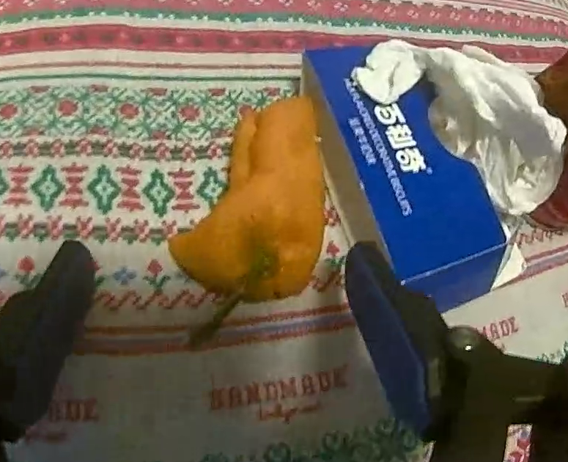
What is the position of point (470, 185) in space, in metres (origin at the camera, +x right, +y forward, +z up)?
(0.062, 0.141, 0.013)

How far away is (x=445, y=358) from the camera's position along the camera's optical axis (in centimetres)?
8.1

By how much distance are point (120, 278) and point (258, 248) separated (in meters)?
0.040

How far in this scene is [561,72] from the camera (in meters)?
0.126

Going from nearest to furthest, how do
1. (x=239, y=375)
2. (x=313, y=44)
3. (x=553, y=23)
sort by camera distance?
(x=239, y=375)
(x=313, y=44)
(x=553, y=23)

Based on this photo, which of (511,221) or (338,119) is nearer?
(338,119)

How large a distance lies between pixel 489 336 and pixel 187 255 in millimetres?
106

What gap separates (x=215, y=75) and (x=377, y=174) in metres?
0.073

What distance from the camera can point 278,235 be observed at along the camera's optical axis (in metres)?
0.120

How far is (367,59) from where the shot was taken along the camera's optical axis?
0.150m

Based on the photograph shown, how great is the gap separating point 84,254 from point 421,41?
0.180m

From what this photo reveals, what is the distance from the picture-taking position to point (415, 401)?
0.077 metres

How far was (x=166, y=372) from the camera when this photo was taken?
11.6 centimetres

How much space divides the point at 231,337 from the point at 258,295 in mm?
14

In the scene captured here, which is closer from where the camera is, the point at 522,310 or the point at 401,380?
the point at 401,380

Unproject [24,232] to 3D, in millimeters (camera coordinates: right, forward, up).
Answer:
(-75, 117, -3)

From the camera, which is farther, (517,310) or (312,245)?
(517,310)

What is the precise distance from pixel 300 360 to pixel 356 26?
0.491 feet

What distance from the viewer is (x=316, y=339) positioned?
131 millimetres

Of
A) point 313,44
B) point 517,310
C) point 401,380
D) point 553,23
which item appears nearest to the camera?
point 401,380

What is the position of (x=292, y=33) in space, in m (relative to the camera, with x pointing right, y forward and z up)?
(0.005, 0.180, 0.084)

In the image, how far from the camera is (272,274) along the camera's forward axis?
0.123 meters

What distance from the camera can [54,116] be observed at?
0.439 ft
